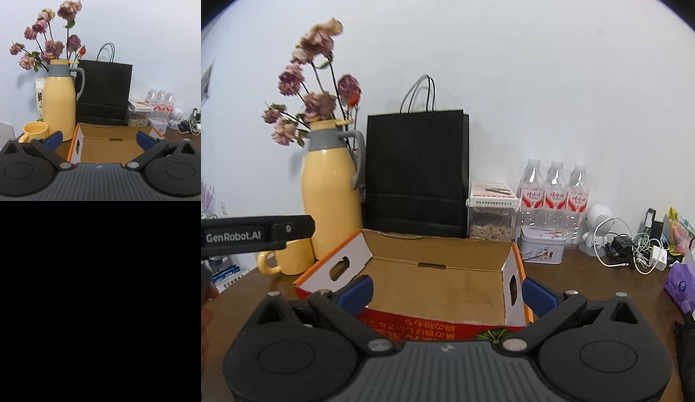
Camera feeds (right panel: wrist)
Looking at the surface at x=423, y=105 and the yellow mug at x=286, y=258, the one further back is the surface at x=423, y=105.
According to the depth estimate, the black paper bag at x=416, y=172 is 52.5 centimetres from the camera.
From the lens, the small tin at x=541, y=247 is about 48.8 centimetres away.
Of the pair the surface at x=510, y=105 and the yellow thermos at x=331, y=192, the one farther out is the surface at x=510, y=105.
